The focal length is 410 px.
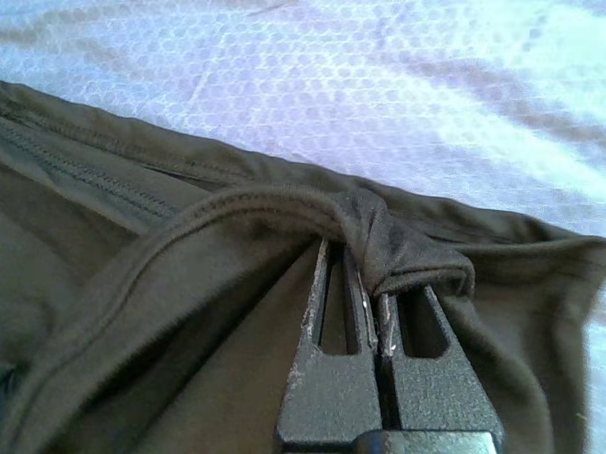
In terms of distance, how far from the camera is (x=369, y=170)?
0.170m

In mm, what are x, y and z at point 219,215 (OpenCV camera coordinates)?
(-29, -4, 144)

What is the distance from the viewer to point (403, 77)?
0.584 ft

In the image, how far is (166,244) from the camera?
14.5 cm

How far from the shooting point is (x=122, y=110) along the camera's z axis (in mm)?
191

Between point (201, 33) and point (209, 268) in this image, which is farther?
point (201, 33)

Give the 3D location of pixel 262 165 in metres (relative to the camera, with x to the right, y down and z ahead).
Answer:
(-0.016, -0.024, 0.159)

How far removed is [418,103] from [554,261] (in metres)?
0.086

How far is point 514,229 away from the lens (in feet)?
0.454

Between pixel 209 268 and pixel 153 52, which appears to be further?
pixel 153 52

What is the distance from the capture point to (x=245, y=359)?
13.5 centimetres

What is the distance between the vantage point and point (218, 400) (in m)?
0.134

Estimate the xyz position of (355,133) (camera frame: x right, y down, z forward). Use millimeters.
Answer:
(23, -41, 175)

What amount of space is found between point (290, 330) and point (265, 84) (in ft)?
0.367

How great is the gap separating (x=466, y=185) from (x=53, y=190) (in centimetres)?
16.6

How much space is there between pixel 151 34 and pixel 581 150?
7.94 inches

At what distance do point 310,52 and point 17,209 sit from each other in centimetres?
14.2

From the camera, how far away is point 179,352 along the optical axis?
0.141m

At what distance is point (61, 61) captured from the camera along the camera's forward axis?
0.207 meters

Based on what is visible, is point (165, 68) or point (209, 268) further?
point (165, 68)

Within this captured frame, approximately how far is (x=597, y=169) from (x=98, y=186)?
0.200m
